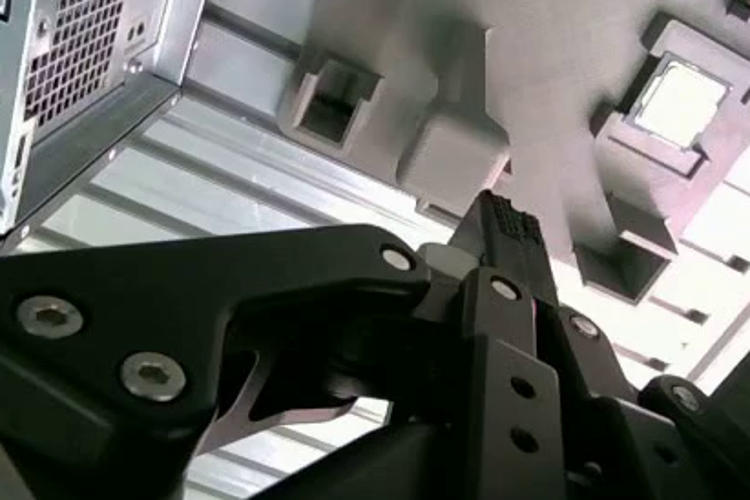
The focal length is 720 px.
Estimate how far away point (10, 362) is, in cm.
6.9
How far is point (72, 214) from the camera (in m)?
0.41
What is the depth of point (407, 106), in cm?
35.9
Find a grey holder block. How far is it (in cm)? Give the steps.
Location: (325, 108)
Endpoints: (292, 87), (365, 121)
Size in the image = √((365 - 292)² + (121 - 87)²) = 81 px
Real size ≈ 3.5 cm
Depth = focal length · real size / size in the image = 720 · 3.5 / 81 = 31.1 cm
